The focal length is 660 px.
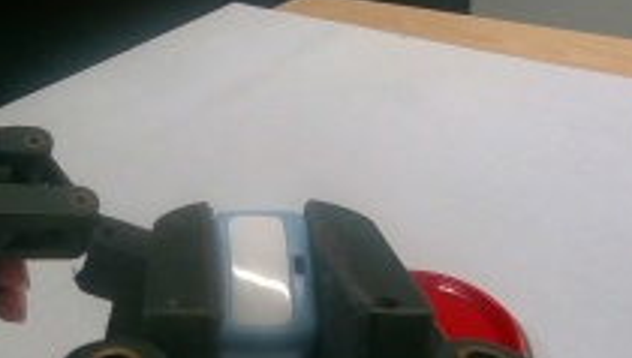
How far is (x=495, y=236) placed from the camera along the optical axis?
0.302 meters

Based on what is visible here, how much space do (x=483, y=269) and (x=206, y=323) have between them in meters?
0.228

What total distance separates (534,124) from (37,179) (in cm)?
29.0

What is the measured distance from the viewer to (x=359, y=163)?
1.199ft

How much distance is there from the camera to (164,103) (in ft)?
1.500

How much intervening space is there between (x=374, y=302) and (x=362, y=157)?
29.4 centimetres

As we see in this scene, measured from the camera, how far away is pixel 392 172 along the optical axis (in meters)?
0.354

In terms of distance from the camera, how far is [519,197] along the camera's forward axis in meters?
0.325

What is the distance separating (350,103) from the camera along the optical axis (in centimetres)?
42.6

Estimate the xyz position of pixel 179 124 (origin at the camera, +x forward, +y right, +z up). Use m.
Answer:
(0.429, -0.091, 0.036)

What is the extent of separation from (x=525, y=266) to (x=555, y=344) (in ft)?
0.141

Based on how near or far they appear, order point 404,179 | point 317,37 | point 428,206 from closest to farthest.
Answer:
1. point 428,206
2. point 404,179
3. point 317,37

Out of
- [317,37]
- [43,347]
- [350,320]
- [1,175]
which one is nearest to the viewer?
[350,320]

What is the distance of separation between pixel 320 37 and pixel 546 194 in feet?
0.833

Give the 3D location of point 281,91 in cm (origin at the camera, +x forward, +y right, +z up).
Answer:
(45.2, -2.5, 5.9)

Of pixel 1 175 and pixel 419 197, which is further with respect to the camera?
pixel 419 197

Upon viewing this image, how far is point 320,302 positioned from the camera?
0.088m

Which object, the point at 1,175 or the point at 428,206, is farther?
the point at 428,206

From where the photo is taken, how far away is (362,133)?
0.393 meters

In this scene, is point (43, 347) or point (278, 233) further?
point (43, 347)

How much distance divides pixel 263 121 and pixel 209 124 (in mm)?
36

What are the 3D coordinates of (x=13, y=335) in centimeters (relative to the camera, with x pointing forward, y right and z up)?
(27.2, -13.5, -7.0)

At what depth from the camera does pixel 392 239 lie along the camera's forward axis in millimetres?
307
